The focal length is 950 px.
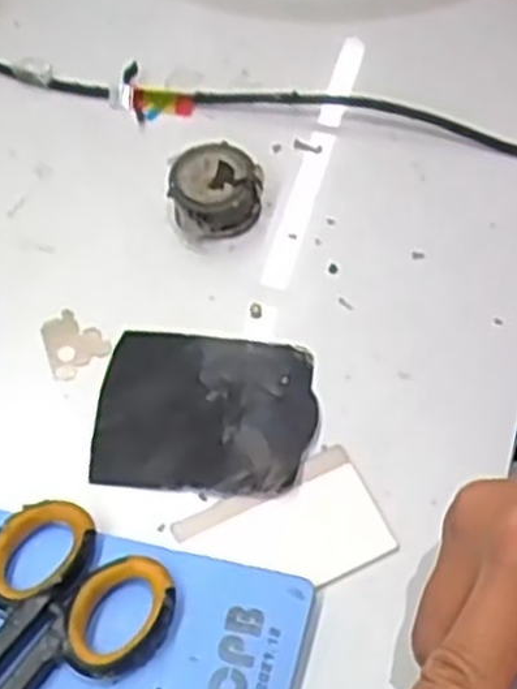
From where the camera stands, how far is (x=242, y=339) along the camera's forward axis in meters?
0.424

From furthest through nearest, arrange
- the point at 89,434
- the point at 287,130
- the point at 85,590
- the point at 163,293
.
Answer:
the point at 287,130, the point at 163,293, the point at 89,434, the point at 85,590

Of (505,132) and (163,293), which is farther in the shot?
(505,132)

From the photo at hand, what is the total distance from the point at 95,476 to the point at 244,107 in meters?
0.214

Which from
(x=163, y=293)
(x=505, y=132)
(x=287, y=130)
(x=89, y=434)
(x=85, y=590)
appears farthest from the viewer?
(x=505, y=132)

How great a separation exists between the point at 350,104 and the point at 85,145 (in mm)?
135

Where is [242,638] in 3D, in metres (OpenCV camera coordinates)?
(-0.006, 0.109, 0.340)

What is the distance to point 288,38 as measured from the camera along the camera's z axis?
533 mm

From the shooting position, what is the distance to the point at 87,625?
0.341m

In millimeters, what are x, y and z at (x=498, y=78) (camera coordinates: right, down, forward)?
(133, -145, 544)

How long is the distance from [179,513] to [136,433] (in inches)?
1.64

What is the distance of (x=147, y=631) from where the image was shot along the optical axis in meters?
0.330

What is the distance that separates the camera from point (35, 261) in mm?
454

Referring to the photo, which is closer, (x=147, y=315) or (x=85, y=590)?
(x=85, y=590)

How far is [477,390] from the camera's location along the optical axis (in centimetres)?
40.3

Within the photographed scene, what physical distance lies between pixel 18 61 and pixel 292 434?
0.876ft

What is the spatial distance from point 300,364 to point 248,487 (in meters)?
0.065

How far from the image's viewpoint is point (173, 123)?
496mm

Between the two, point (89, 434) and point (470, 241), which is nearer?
point (89, 434)

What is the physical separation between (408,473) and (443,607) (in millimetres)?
93

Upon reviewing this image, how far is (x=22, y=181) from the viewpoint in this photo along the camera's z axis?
48.3 cm

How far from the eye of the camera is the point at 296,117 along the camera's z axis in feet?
1.611

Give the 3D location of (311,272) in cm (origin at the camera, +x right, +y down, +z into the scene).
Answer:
(2.5, -3.2, 44.1)
